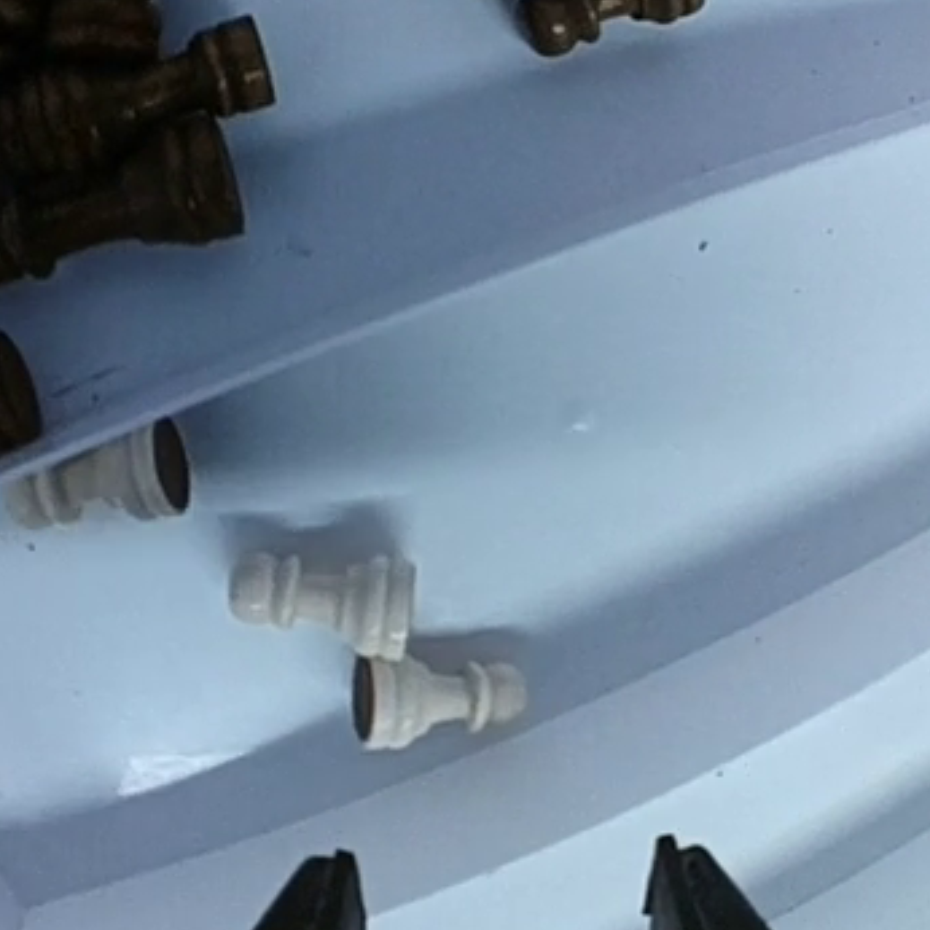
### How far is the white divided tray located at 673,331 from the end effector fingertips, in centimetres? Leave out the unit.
9.1

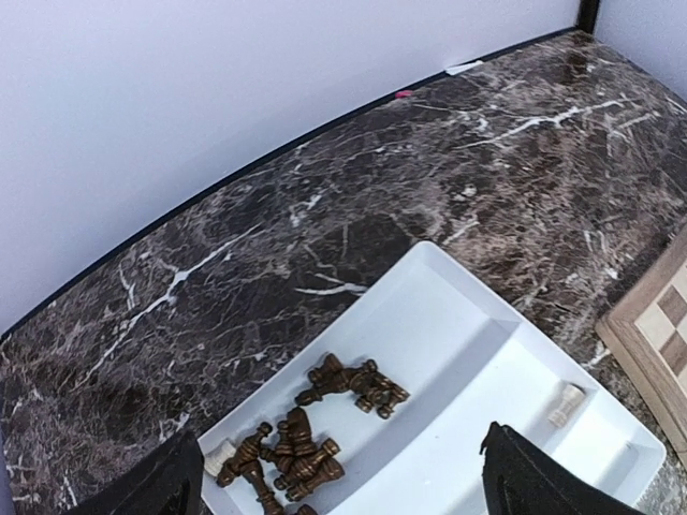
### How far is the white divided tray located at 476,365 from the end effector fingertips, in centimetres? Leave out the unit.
20.5

